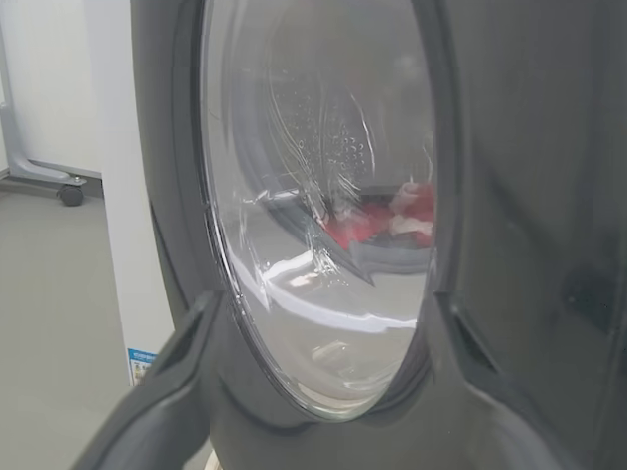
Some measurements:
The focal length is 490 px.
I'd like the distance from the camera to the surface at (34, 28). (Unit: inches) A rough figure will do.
43 in or so.
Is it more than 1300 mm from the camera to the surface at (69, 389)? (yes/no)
No.
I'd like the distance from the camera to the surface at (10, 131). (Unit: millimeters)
The surface at (10, 131) sits about 1204 mm away.
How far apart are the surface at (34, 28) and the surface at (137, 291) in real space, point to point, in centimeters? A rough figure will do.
It comes to 84 cm.
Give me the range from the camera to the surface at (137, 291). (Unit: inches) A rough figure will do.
The surface at (137, 291) sits about 22 in away.
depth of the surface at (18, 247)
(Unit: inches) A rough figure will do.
The surface at (18, 247) sits about 41 in away.
